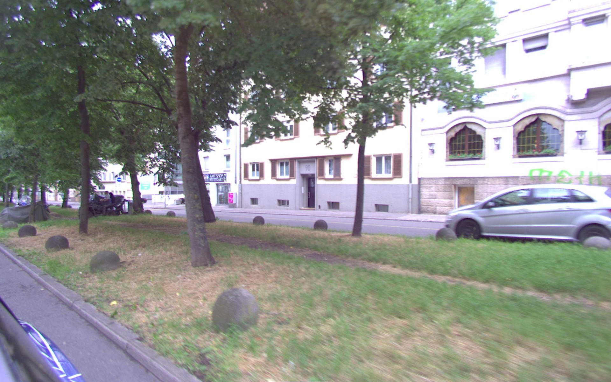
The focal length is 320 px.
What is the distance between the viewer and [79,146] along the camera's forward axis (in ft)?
39.6

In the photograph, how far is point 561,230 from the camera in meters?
7.95

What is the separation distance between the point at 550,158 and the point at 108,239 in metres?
17.4

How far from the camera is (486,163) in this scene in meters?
15.7

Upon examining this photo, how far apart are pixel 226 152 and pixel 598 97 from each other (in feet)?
83.1

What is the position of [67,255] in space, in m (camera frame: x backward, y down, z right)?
(-6.67, 1.34, -4.90)

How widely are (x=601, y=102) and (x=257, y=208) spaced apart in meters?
21.6

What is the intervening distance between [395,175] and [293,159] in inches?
323

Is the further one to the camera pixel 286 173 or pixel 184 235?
pixel 286 173

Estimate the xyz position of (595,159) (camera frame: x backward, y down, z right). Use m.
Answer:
(-13.08, -1.21, 12.13)

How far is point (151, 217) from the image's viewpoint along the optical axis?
16.4 m

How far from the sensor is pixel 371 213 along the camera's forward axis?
63.7 feet

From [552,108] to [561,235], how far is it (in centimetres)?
880

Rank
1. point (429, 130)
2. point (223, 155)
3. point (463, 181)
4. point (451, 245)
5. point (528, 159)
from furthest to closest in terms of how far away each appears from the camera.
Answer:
point (223, 155) → point (429, 130) → point (463, 181) → point (528, 159) → point (451, 245)

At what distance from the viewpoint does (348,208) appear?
20837 millimetres

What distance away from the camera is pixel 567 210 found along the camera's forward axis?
25.7 feet

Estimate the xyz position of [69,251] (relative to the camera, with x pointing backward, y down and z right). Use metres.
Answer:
(-7.50, 1.42, -5.47)

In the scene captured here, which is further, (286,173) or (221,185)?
(221,185)

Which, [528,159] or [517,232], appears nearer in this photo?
[517,232]

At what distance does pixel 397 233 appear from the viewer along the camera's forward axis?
419 inches

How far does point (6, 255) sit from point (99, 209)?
11.6 metres

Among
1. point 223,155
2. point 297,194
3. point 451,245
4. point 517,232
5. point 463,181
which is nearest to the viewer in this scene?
point 451,245

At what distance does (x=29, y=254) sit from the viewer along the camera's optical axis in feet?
24.7
